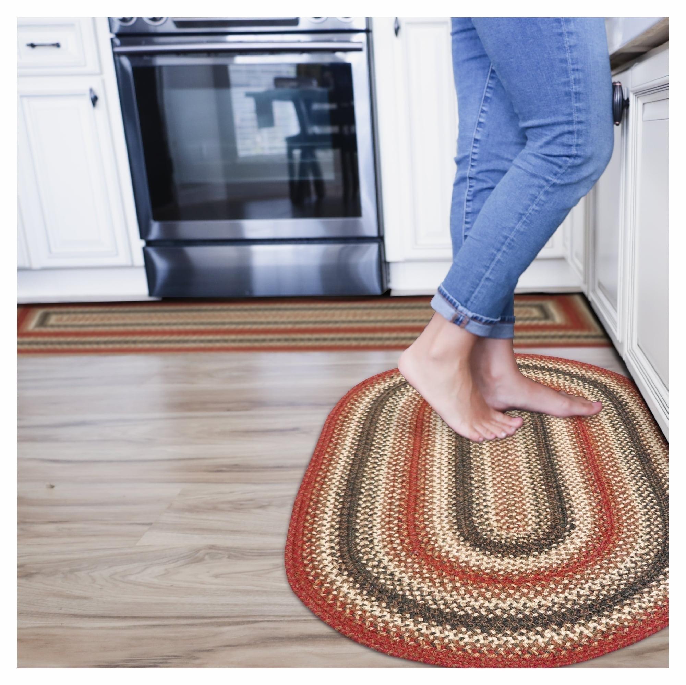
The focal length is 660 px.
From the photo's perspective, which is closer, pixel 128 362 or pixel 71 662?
pixel 71 662

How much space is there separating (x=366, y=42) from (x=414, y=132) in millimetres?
251

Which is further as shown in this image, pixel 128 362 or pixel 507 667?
pixel 128 362

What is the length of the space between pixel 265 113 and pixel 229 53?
0.17 metres

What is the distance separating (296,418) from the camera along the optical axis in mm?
1138

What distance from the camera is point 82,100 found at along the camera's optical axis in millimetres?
1808

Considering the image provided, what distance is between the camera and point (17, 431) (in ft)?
3.84

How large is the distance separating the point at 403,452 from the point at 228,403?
0.40 meters

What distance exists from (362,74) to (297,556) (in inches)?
51.4

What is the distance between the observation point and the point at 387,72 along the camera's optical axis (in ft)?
5.56

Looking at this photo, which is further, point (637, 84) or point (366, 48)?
point (366, 48)

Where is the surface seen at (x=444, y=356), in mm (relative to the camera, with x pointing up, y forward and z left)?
(-20, 941, -145)

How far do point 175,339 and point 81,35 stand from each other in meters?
0.86

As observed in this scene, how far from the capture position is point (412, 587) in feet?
2.26

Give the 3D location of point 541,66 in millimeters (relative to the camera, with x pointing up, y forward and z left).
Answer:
(320, 766, -231)

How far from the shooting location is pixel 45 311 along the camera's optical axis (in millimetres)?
1926

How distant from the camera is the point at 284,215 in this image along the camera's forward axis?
1.83 m

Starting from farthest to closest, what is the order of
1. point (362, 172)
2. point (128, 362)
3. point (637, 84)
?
point (362, 172)
point (128, 362)
point (637, 84)

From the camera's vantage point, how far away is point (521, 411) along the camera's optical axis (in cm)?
107

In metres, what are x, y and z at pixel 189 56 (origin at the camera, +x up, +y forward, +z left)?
(0.75, 1.72, 0.40)

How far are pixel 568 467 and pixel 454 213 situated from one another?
0.40 m

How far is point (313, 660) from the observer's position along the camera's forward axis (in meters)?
0.61

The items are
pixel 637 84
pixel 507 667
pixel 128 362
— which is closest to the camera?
pixel 507 667
